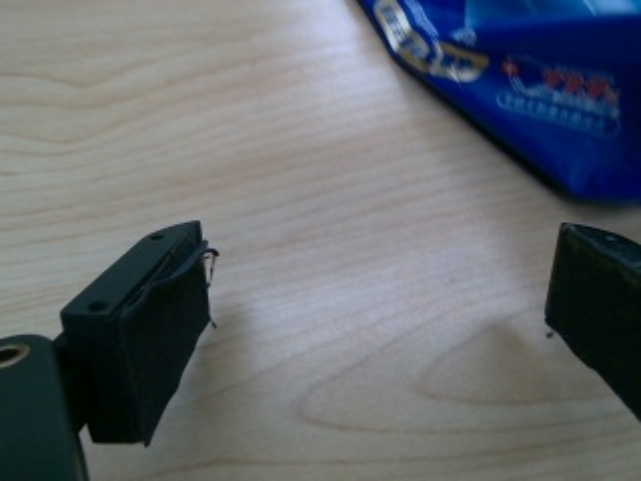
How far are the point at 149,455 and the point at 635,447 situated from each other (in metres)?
0.106

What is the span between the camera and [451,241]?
11.8cm

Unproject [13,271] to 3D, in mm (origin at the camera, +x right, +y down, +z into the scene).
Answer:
(-81, 8, 117)

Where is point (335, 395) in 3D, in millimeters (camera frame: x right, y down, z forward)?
(4, 36, 100)

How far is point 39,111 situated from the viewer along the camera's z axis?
0.473 feet

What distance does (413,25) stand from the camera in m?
0.149

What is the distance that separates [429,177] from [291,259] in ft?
0.159

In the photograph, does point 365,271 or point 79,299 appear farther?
point 365,271

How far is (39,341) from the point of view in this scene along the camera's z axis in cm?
6.4

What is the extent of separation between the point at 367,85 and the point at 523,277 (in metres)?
0.081

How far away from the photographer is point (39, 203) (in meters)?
0.127

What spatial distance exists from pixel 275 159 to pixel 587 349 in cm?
9.5

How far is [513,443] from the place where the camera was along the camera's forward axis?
0.094 metres

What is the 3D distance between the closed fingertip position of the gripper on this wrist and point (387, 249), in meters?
0.008

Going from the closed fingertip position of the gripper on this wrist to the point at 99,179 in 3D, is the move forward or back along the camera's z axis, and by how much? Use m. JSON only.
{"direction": "forward", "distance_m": 0.019}

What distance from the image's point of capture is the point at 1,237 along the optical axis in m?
0.122

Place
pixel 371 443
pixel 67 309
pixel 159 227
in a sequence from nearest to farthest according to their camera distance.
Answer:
pixel 67 309 → pixel 371 443 → pixel 159 227

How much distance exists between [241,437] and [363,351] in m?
0.034

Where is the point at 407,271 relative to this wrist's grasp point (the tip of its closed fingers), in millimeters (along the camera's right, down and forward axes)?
(10, 6, 3)

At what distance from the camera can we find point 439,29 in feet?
0.470

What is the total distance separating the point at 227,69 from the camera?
15.2cm

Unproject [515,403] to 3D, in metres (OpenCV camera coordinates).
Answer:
(0.045, 0.037, 0.098)

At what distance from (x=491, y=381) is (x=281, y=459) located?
51 millimetres

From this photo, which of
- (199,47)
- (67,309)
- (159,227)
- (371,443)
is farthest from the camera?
(199,47)

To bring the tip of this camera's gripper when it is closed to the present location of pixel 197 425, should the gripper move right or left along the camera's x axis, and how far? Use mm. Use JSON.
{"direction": "left", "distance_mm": 41}

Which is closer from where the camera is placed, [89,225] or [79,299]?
[79,299]
